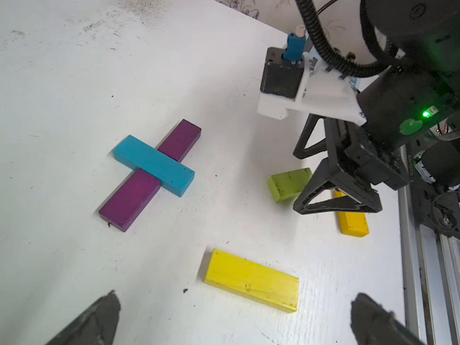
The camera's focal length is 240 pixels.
<question>Please, the length of the long yellow block @ <246, 278>? (Unit: millimetres)</question>
<answer>around 90 mm</answer>
<question>How far is the long yellow block @ <246, 278> away from the teal block @ <132, 153>? (Unit: millimetres)</question>
<answer>around 176 mm</answer>
